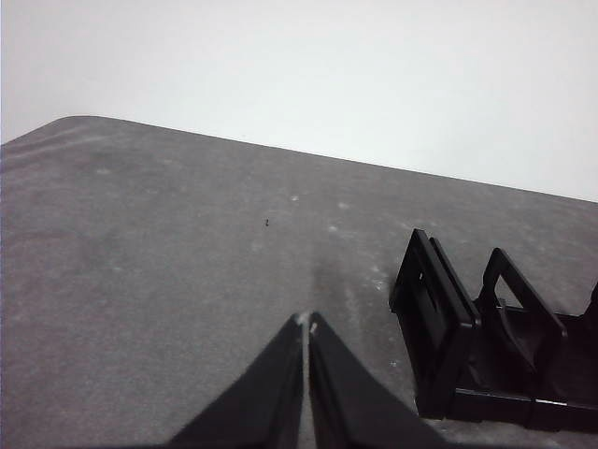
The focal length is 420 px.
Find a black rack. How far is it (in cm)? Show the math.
Pixel: (492, 360)
Edges: (488, 420), (505, 253)
Span in pixels = √((505 - 488)² + (420 - 253)²) = 168 px
Actual span ≈ 12.2 cm
Depth = focal length · actual span / span in pixels = 420 · 12.2 / 168 = 30.5 cm
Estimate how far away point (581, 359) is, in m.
0.348
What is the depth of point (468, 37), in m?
0.629
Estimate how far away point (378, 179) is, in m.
0.667
